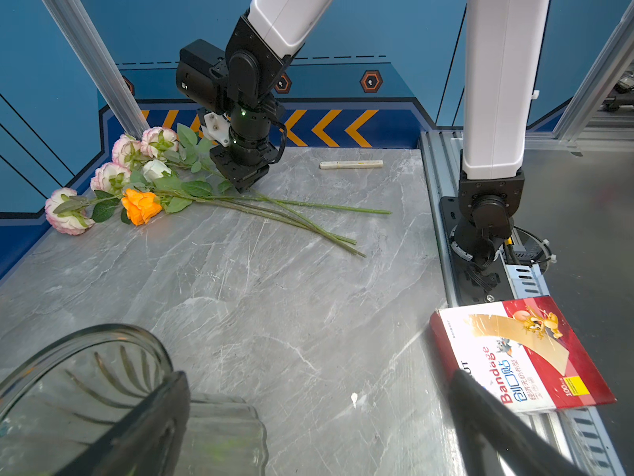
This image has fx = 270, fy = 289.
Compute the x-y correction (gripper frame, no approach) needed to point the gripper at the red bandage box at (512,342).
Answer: 213 mm to the right / 141 mm down
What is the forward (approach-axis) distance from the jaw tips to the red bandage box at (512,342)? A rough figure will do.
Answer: 145 mm
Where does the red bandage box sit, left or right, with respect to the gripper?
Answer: right
